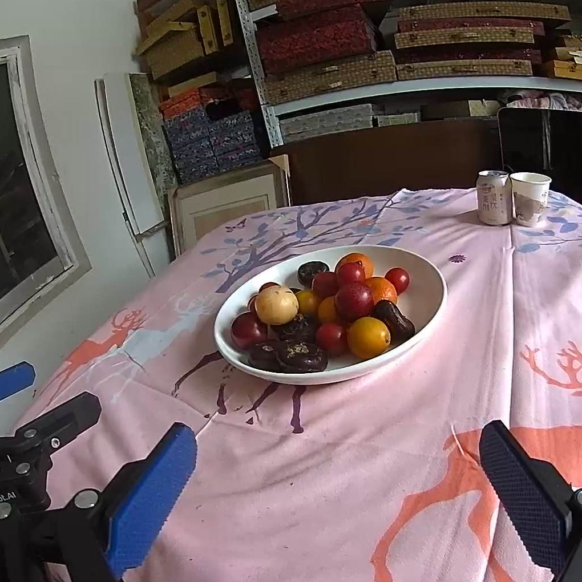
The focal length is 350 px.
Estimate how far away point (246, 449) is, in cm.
26.8
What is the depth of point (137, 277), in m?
1.463
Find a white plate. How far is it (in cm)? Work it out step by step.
Pixel: (423, 301)
Endpoints: (216, 341), (446, 288)
Span in the image = √((446 − 216)² + (341 − 288)²) = 236 px
True span ≈ 24.8 cm
Depth = focal length × true span / span in the image = 350 × 24.8 / 236 = 36.8 cm
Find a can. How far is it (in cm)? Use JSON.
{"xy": [493, 185], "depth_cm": 51.9}
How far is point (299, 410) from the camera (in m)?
0.297
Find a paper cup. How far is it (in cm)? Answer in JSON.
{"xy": [531, 188], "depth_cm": 48.3}
